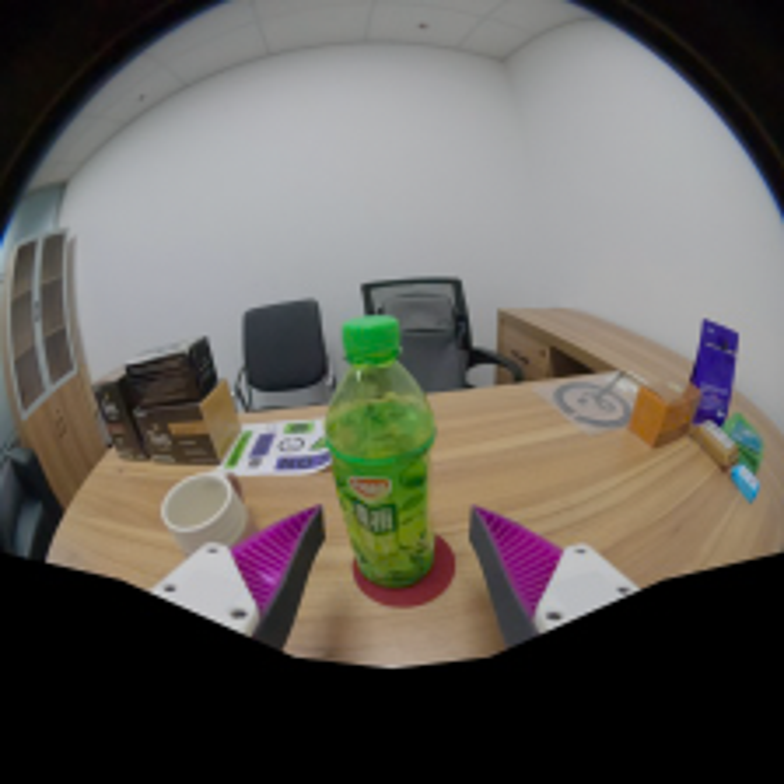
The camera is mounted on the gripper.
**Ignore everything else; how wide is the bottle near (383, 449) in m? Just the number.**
0.052

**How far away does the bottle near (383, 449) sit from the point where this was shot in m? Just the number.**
0.152

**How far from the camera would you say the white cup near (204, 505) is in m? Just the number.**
0.238

